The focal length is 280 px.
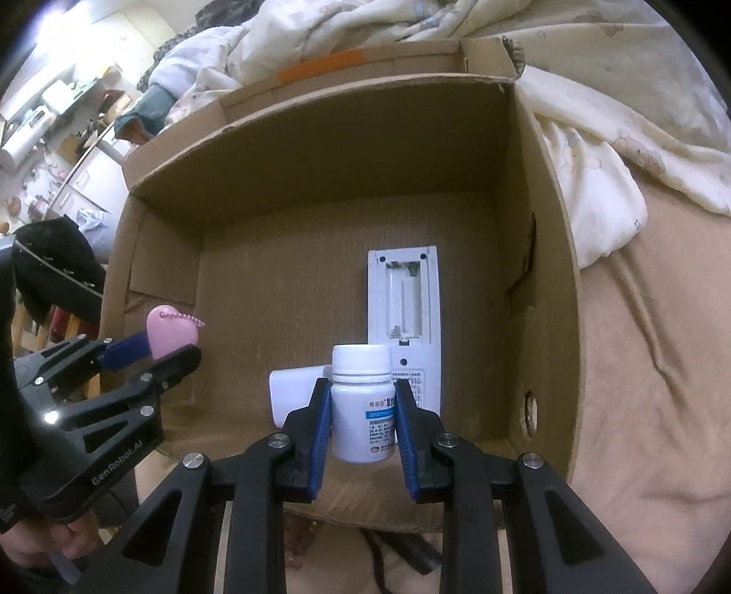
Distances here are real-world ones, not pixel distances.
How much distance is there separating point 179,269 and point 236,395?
13.3 centimetres

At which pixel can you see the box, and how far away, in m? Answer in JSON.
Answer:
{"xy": [549, 274], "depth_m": 0.094}

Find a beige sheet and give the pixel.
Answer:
(650, 389)

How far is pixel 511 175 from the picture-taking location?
129mm

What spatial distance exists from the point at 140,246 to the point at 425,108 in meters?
0.238

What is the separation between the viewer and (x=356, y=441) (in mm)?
98

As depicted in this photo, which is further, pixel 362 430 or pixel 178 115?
pixel 178 115

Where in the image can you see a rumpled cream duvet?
[572,68]

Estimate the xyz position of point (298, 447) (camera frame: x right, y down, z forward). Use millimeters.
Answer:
(-20, 44, 73)

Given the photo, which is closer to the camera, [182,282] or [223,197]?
[223,197]

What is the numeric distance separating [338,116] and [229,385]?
21.6 centimetres

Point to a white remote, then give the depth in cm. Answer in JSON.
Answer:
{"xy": [405, 315], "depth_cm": 16.9}

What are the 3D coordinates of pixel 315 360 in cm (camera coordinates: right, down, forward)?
(-3.6, 4.5, 19.6)

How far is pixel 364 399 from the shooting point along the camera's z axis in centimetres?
10.1

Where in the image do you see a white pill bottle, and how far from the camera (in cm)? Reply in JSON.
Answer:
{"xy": [361, 402], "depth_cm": 10.1}

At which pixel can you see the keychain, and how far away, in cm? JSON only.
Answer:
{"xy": [171, 334], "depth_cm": 15.1}

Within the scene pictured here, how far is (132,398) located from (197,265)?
189 millimetres

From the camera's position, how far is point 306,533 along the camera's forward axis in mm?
147

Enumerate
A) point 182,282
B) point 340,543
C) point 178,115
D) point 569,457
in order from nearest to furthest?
1. point 569,457
2. point 340,543
3. point 182,282
4. point 178,115

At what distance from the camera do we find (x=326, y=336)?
0.198 metres

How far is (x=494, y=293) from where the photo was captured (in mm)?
169

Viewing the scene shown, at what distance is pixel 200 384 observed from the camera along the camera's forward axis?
0.224 metres

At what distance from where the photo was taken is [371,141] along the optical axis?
0.149m
